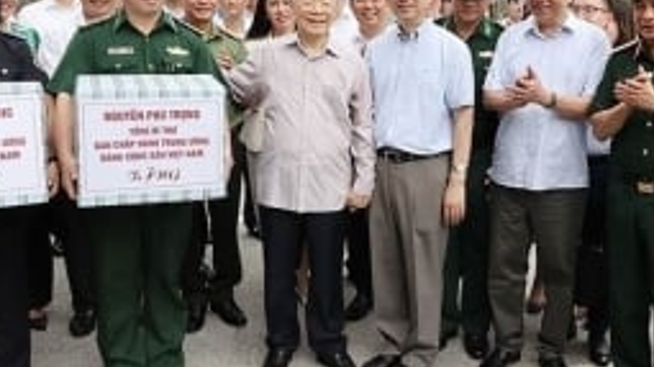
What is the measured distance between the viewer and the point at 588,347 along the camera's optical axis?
4.36 metres

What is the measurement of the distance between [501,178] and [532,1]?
0.86 m

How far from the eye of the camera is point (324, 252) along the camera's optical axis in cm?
402

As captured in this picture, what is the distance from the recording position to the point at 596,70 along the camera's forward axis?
3.83m

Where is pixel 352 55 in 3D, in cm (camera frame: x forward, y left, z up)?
(388, -13, 60)

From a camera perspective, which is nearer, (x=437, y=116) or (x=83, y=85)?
(x=83, y=85)

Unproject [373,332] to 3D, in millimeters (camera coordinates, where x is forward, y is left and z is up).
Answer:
(4756, -272, -839)

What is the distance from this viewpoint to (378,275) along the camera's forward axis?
4.14 m

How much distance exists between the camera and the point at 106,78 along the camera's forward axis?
3431 millimetres

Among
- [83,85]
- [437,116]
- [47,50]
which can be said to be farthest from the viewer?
[47,50]

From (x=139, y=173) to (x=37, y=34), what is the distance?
8.52 feet

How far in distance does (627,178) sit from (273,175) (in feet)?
5.30

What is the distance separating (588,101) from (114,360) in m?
2.42

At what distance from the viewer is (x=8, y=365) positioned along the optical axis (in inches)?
145

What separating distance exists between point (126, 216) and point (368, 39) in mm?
1581

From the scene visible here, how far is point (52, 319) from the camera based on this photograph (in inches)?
198

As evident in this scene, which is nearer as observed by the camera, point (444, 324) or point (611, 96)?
point (611, 96)

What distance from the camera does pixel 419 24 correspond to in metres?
3.91

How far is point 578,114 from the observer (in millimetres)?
3686

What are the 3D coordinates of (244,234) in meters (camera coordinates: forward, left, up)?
(6.80, 0.64, -0.40)

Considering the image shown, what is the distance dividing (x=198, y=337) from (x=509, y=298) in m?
1.73

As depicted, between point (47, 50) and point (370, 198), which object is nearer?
point (370, 198)

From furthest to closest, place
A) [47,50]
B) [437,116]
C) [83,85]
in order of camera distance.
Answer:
[47,50], [437,116], [83,85]
